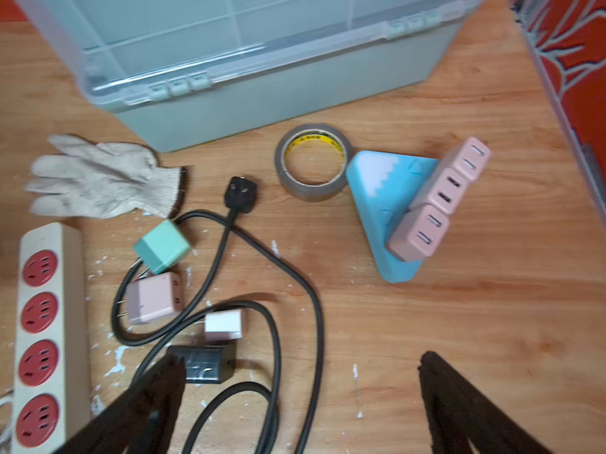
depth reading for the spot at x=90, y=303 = 283 millimetres
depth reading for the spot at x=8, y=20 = 458 millimetres
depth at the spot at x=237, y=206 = 296 millimetres
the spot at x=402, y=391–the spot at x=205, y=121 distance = 343 millimetres
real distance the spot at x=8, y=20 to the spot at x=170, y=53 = 531 millimetres
